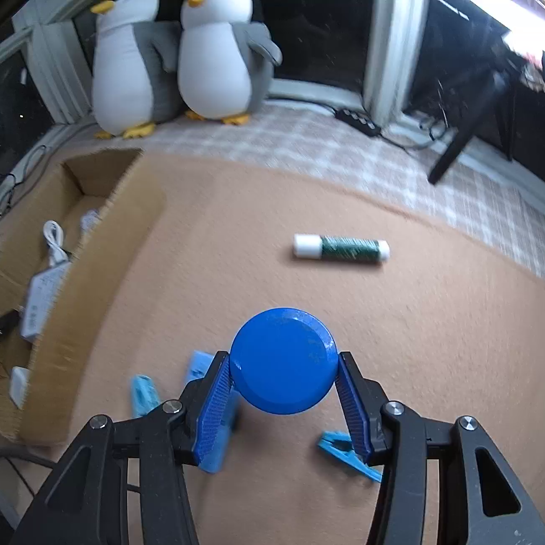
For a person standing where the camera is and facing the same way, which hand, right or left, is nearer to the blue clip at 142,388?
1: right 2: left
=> 2
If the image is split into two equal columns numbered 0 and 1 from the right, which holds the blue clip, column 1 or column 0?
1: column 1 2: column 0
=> 1
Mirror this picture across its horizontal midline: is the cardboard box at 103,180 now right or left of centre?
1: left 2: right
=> 1
